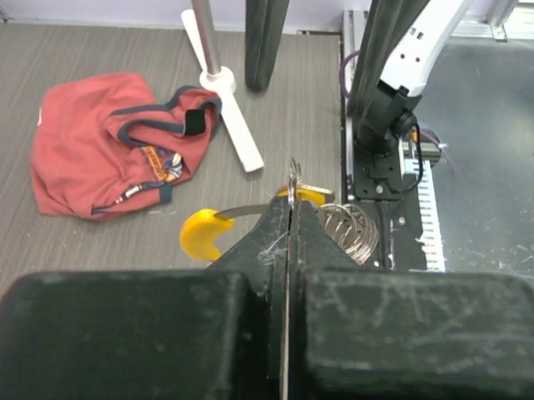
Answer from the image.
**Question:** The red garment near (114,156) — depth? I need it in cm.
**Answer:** Approximately 56.1 cm.

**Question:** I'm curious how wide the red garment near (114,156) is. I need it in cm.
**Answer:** I'd estimate 25.9 cm.

